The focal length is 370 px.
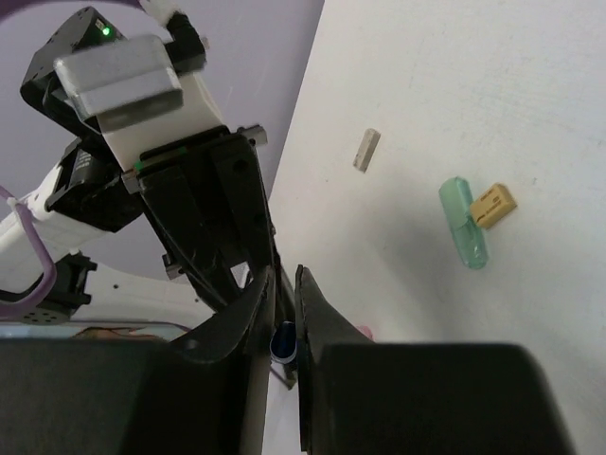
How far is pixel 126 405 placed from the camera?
31 mm

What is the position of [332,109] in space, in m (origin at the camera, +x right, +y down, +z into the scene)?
(0.049, -0.203, 0.610)

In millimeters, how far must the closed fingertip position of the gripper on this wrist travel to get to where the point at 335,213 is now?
418

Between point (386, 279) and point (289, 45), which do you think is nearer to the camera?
point (386, 279)

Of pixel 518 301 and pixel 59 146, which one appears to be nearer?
pixel 518 301

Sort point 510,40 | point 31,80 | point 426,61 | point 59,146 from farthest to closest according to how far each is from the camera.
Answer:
point 59,146 → point 426,61 → point 510,40 → point 31,80

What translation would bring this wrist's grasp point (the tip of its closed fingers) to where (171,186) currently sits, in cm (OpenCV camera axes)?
(-5.9, -4.0, 3.5)

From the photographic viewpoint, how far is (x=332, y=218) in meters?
0.57

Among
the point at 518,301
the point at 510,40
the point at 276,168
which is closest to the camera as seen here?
the point at 518,301

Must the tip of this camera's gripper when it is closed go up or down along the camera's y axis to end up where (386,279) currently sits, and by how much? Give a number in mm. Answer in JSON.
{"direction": "down", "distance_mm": 37}

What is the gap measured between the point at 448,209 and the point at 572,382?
16.1 cm

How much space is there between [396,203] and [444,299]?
13.0 cm

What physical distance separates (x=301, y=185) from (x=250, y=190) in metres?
0.50

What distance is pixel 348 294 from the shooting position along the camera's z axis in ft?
1.64

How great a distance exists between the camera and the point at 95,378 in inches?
1.25

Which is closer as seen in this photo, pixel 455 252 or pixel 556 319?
pixel 556 319

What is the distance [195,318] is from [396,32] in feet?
1.64

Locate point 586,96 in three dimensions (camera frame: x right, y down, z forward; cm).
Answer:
(19.5, -9.4, 25.2)

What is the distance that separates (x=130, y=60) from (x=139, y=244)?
77.8 centimetres

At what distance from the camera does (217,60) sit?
0.73m

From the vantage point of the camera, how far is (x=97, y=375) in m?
0.03

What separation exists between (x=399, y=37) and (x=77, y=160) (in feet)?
1.29

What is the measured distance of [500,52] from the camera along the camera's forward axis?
32.0cm

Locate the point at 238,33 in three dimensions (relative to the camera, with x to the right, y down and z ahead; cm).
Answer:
(-12.6, -38.7, 71.5)

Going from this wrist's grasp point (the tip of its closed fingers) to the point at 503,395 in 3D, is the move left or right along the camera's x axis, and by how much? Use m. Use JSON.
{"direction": "right", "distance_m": 0.023}

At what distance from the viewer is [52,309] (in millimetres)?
437

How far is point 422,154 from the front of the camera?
1.305 feet
